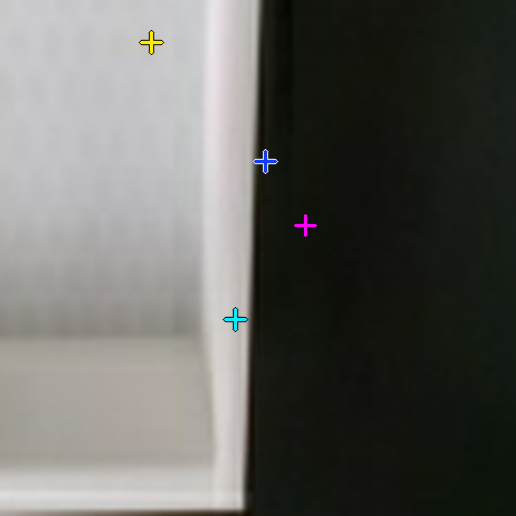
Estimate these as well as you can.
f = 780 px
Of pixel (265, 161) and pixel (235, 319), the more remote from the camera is pixel (265, 161).
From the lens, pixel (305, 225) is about 179 millimeters away.
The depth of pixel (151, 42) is 166 millimeters.
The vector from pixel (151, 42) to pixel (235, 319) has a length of 48 millimeters.
